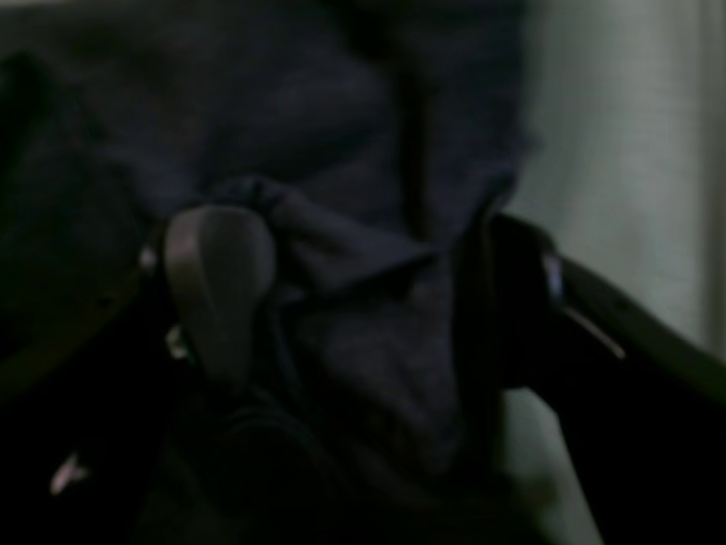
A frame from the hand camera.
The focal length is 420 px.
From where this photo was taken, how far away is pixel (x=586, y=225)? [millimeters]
108 millimeters
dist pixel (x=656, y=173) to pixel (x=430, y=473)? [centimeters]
9.5 centimeters
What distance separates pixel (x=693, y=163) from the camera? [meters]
0.105 meters
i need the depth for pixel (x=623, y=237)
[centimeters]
10.8 centimeters
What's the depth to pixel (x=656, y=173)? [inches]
4.2 inches
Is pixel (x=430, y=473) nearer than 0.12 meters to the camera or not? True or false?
true
